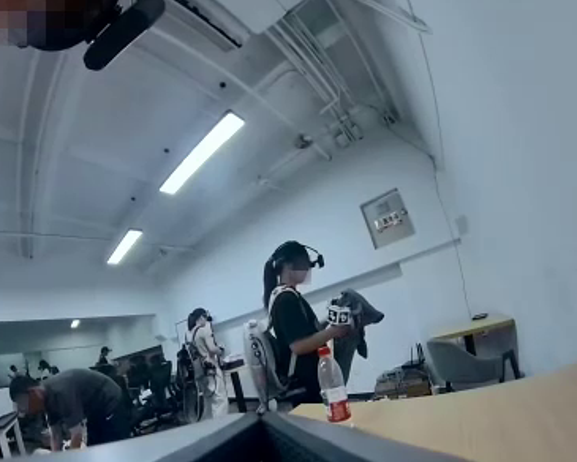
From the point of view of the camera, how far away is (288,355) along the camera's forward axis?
107.7cm

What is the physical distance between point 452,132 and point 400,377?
215.7 cm

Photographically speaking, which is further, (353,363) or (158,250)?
(158,250)

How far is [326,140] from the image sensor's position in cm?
297.3

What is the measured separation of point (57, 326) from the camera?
3.352 meters

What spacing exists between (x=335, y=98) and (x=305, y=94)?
37.3cm

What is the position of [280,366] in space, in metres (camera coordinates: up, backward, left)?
(-0.678, -1.075, 0.029)

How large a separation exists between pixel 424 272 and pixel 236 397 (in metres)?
2.940

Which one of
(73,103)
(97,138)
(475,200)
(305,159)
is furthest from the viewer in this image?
(305,159)

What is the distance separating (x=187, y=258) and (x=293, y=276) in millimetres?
3553

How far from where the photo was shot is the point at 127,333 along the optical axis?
14.635ft

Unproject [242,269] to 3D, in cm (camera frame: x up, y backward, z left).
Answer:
(-57.8, -356.1, 69.6)

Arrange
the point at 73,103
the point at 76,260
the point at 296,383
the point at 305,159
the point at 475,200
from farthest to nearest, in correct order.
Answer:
the point at 76,260, the point at 305,159, the point at 73,103, the point at 475,200, the point at 296,383

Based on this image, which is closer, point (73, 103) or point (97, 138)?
point (73, 103)

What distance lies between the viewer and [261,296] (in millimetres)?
3314

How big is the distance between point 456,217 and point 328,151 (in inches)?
65.91

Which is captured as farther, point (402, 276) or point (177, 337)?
point (177, 337)

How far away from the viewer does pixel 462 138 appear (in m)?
1.286

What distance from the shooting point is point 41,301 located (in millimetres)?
2964

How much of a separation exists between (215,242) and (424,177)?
10.384 feet

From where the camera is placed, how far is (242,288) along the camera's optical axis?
350.8 cm

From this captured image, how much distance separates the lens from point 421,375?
6.360 feet

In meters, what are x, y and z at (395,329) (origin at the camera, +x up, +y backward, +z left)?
(-1.026, -2.380, -1.210)
